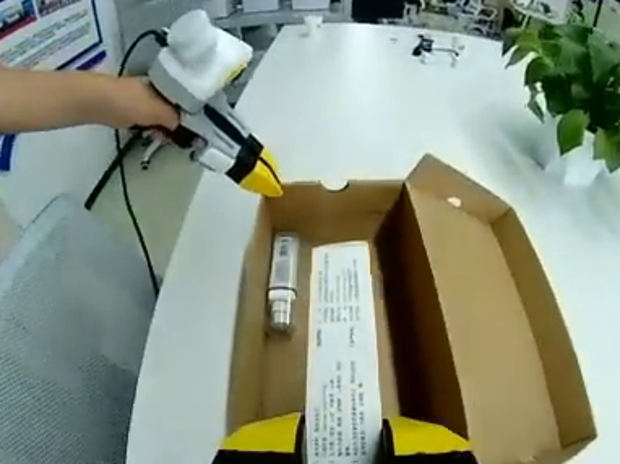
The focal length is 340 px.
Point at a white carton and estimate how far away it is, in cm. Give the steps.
Pixel: (344, 373)
Opposite edges: (307, 376), (378, 376)
Apparent size = 378 - 307 = 71 px
True size ≈ 2.6 cm
Distance = focal length * true size / apparent size = 340 * 2.6 / 71 = 12.5 cm
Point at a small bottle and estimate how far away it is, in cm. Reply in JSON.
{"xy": [284, 286], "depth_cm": 34.1}
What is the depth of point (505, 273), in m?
0.373
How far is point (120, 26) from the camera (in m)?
1.413
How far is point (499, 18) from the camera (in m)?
4.215
